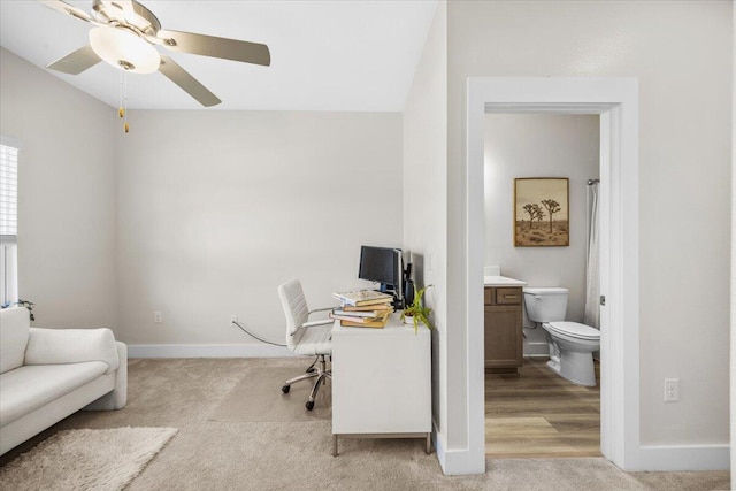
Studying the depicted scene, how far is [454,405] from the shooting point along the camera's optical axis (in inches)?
75.0

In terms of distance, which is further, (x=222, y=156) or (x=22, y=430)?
(x=222, y=156)

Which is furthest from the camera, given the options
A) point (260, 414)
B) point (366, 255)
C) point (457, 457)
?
point (366, 255)

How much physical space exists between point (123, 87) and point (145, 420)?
9.37ft

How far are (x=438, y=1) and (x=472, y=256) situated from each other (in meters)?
1.48

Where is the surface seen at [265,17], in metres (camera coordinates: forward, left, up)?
(2.19, 0.64, 1.42)

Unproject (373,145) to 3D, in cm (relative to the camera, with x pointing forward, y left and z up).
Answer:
(377, -6, 107)

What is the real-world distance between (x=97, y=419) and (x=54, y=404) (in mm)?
391

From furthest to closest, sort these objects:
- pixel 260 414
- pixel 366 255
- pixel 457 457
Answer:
1. pixel 366 255
2. pixel 260 414
3. pixel 457 457

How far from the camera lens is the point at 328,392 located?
9.54 ft

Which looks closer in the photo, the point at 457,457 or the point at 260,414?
the point at 457,457

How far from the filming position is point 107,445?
2139 mm

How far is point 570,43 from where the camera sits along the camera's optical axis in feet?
6.21

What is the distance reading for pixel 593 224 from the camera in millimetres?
3480

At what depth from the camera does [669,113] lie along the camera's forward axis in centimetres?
191

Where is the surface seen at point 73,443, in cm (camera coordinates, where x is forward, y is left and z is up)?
(216, 181, -121)

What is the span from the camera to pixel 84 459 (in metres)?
2.01

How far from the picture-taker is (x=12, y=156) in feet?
8.93

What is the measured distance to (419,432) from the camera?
6.75 ft

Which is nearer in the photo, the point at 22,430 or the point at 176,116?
the point at 22,430

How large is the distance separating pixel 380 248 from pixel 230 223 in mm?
1703

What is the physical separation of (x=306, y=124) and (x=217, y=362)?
8.70 feet

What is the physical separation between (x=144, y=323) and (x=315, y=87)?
3.01m
